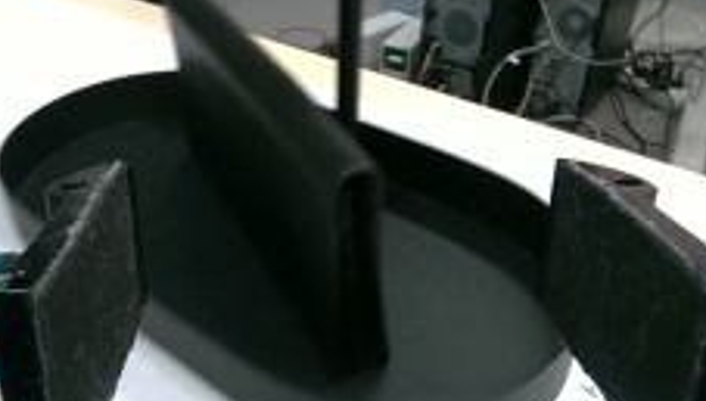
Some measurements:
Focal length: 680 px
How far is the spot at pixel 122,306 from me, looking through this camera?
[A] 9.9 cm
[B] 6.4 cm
A
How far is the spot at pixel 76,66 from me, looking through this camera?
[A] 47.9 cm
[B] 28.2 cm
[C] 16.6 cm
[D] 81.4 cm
A
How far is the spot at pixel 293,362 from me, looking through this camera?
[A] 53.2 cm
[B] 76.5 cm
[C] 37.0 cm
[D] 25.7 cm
D
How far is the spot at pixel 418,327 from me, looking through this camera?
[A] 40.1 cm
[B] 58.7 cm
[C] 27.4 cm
C
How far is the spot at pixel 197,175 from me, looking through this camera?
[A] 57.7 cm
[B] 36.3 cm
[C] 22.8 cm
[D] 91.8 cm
B
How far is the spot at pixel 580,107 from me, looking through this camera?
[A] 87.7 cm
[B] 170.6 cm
B
